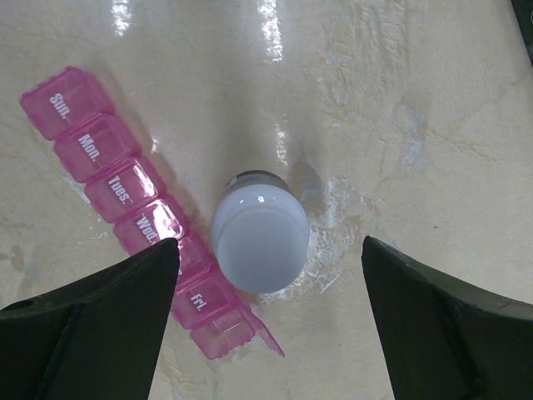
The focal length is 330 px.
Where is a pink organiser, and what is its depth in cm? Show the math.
Location: (97, 149)
Edge pixels: (49, 79), (233, 347)
Span in pixels = √((233 - 49)² + (347 - 79)²) = 325 px
Physical span ≈ 19.8 cm
Depth = focal length · physical span / span in pixels = 330 · 19.8 / 325 = 20.1 cm
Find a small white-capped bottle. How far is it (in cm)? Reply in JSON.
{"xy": [260, 224], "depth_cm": 13.7}
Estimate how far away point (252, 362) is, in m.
0.253
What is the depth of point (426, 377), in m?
0.087
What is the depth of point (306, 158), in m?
0.220
